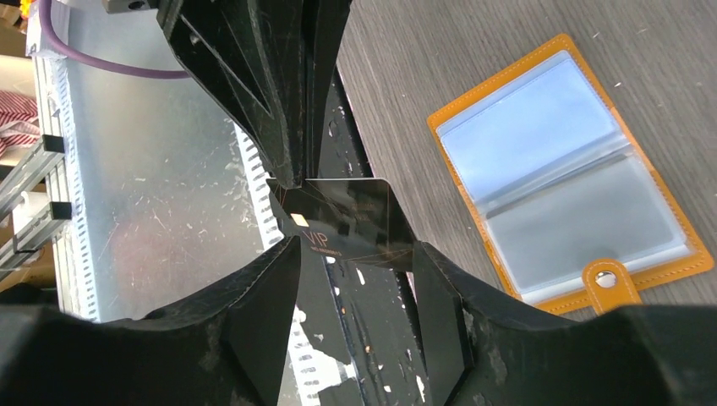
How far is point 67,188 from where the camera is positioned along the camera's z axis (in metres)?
0.589

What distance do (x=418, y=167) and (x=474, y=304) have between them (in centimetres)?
20.7

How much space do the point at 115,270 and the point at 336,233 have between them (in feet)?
1.501

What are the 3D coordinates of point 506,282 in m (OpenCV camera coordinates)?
(0.096, 0.051, 0.239)

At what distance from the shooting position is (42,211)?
22.50 inches

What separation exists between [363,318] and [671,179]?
0.225m

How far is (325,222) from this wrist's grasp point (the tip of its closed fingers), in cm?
3.3

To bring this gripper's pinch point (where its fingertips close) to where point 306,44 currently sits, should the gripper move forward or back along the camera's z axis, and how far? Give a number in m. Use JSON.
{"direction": "back", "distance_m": 0.023}

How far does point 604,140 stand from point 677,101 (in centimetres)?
4.1

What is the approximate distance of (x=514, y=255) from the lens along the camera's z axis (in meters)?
0.233

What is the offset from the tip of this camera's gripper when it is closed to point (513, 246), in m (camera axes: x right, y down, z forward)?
(0.101, 0.010, 0.084)

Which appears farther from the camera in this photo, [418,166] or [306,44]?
[418,166]

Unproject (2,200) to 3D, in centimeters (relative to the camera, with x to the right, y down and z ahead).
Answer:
(-65.7, -0.8, 66.5)

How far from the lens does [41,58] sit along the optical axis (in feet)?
2.158

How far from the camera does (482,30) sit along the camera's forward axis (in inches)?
10.21

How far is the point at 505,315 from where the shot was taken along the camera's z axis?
71 millimetres

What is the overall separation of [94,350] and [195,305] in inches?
1.55

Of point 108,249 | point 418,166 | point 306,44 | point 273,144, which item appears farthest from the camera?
point 108,249

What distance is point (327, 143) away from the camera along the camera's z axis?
0.325 m

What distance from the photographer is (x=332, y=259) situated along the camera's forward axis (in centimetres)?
31.7

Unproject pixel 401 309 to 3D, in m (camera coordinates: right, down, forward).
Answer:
(0.031, 0.081, 0.282)

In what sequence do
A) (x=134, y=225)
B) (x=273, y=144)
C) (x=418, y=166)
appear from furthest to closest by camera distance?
(x=134, y=225) → (x=418, y=166) → (x=273, y=144)

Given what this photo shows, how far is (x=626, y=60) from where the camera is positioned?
21.6 cm

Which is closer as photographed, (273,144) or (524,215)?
(273,144)

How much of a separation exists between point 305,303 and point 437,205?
0.483ft

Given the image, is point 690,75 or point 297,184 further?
point 690,75

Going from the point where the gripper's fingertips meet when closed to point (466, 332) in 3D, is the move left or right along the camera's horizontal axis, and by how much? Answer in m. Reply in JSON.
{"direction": "right", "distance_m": 0.024}
